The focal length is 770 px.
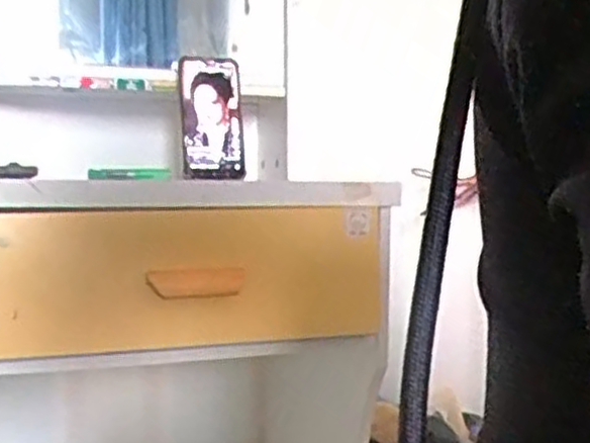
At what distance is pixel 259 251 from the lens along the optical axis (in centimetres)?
70.4

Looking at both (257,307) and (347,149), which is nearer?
(257,307)

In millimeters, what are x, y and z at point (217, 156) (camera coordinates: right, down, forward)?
(-94, -79, 933)

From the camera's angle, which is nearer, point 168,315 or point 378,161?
point 168,315

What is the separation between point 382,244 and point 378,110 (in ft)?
1.257

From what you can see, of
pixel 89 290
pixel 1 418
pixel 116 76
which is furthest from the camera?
pixel 1 418

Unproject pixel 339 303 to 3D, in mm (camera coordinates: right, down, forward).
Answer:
(43, 79, 742)

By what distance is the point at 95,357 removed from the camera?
0.685m

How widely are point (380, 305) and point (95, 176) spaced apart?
301mm

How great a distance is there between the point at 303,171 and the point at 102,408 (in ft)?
1.424

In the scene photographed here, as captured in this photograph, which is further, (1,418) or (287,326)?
(1,418)

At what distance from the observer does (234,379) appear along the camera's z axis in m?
1.114

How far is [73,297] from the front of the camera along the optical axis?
0.672 metres

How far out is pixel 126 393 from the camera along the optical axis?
3.529ft

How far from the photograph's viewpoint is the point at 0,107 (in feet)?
3.071

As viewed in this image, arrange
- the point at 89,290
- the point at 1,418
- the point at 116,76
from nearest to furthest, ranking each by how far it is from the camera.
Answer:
the point at 89,290, the point at 116,76, the point at 1,418

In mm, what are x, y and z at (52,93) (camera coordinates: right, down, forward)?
(-300, -158, 942)

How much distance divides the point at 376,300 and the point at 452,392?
0.431 meters

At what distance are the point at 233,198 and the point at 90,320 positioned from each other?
0.559 ft

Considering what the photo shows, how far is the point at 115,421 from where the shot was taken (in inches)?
42.40

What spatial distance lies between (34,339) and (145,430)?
0.475 m

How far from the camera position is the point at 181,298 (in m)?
0.688

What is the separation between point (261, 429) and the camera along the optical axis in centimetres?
112.8
